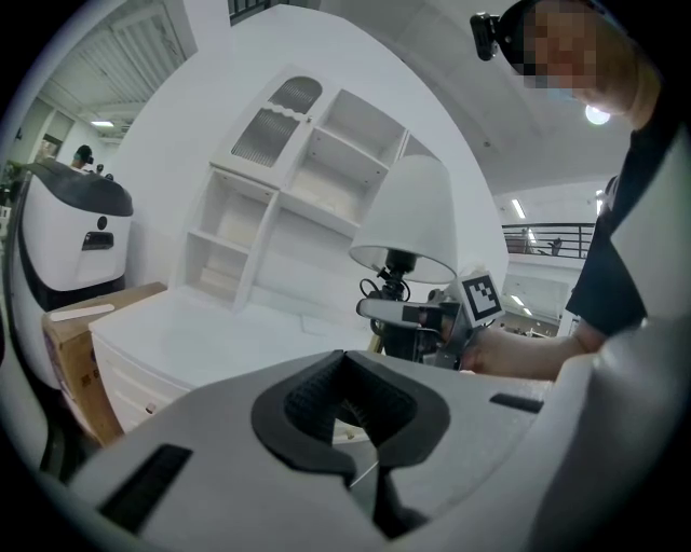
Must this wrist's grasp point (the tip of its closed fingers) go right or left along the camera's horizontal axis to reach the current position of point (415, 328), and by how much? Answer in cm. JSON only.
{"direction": "right", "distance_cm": 7.3}

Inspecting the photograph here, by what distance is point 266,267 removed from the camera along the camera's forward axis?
0.770m

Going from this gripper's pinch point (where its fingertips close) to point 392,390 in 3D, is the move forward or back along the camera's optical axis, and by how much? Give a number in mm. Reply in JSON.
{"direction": "back", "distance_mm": 45}

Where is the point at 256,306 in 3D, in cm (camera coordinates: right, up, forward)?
(-42.8, -14.9, 71.5)

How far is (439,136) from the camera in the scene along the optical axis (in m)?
1.058

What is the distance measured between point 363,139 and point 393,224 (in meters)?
1.007

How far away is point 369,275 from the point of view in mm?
958

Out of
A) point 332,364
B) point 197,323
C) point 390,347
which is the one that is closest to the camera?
point 332,364

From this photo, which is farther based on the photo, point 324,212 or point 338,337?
point 338,337

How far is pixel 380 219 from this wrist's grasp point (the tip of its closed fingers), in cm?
14.5

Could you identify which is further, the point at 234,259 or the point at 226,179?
the point at 234,259

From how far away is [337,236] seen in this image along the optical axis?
0.869 m

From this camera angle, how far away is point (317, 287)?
86.7 centimetres

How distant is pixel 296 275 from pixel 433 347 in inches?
29.29

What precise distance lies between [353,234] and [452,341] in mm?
692

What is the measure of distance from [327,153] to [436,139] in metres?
1.112

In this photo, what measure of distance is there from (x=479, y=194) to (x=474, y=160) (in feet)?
1.320

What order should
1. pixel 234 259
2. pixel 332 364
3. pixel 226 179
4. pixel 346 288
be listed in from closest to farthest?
1. pixel 332 364
2. pixel 226 179
3. pixel 234 259
4. pixel 346 288

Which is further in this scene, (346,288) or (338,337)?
(346,288)

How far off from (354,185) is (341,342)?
2.710 ft

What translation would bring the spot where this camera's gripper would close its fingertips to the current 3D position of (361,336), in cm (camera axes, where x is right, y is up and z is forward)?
(7.4, -27.8, 73.5)

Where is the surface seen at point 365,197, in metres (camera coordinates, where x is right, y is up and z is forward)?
(0.109, 0.437, 0.856)

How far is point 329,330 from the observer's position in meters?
0.783

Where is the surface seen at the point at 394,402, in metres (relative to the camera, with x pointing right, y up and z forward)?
(0.022, -0.059, 0.062)

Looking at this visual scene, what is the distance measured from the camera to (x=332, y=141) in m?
0.584

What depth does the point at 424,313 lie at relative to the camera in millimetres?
181

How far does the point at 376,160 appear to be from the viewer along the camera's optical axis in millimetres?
629
